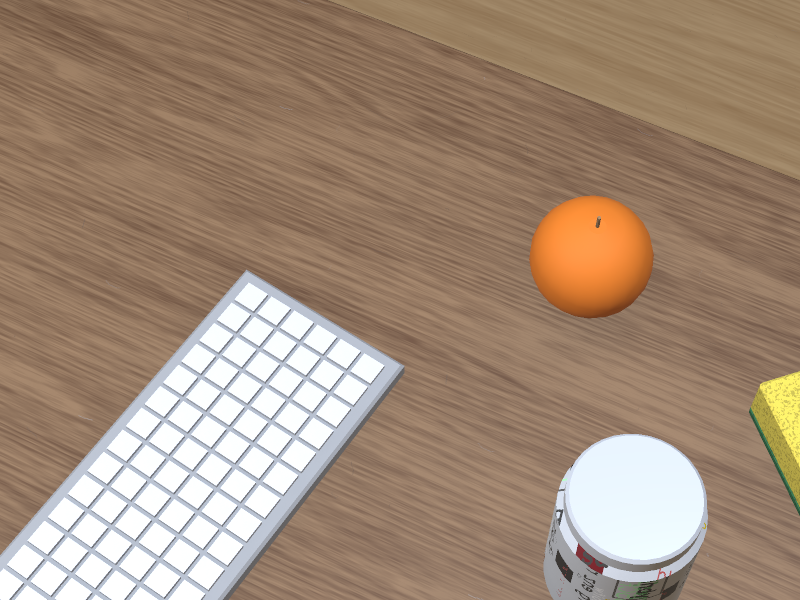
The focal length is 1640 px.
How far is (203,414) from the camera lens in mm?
1058

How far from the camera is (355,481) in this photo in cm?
105.0

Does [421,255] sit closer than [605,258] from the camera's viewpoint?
No

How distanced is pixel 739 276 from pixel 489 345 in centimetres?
18.2

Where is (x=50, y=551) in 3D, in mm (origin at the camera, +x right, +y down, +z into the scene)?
(-214, 154, 1007)

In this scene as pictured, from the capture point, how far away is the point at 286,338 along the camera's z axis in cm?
108.3

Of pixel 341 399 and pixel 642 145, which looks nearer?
pixel 341 399

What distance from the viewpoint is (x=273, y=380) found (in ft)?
3.501

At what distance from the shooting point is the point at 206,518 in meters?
1.021

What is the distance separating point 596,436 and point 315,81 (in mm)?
346

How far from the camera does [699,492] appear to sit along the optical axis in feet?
3.023

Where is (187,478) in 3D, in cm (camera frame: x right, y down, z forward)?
(-13.4, 11.2, 103.5)

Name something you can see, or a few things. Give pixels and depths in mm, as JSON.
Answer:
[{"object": "keyboard", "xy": [205, 458], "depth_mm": 1042}]

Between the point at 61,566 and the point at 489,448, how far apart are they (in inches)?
10.99

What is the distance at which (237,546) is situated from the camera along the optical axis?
1.009 m

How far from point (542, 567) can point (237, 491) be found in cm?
19.6

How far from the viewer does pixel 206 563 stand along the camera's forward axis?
1.003 meters
